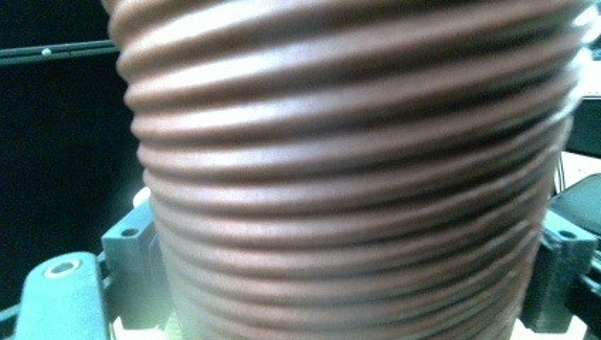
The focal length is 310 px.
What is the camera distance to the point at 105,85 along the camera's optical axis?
1.064 meters

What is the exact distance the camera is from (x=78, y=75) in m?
1.007

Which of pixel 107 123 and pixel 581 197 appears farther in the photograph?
pixel 107 123

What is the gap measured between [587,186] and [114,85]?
161.3cm

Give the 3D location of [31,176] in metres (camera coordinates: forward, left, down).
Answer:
(0.951, 0.834, 0.021)

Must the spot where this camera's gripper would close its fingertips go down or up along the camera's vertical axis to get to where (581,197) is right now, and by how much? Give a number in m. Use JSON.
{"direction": "down", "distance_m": 0.077}

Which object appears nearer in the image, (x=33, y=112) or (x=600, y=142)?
(x=600, y=142)

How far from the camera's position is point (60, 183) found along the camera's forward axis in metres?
1.003

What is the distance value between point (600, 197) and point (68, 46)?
1681mm

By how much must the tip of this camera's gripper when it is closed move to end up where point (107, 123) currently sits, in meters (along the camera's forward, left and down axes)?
(0.970, 0.691, -0.168)

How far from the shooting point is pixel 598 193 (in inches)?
36.21

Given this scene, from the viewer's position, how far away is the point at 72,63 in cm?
98.9

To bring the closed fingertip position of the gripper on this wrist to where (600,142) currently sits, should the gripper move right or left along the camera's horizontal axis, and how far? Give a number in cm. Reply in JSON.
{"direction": "right", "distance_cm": 73.9}

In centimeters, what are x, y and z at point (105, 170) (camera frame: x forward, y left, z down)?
(109.7, 69.6, 0.4)

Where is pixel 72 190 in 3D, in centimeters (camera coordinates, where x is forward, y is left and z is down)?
(103.1, 76.5, 7.1)

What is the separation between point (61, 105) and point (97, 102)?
10.0 centimetres

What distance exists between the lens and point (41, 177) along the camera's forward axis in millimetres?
968

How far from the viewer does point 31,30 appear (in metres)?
0.906

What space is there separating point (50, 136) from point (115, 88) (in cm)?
25.7

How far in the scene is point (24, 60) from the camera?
35.56 inches

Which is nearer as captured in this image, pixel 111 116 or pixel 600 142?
pixel 600 142

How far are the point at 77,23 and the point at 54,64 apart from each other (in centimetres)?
15.2

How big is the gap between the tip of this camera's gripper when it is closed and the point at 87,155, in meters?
1.196

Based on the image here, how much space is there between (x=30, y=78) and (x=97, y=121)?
0.206 m

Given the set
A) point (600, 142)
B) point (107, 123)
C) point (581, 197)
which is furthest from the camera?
point (107, 123)

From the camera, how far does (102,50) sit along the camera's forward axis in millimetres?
1036

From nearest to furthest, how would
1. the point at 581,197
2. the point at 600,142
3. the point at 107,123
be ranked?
1. the point at 600,142
2. the point at 581,197
3. the point at 107,123
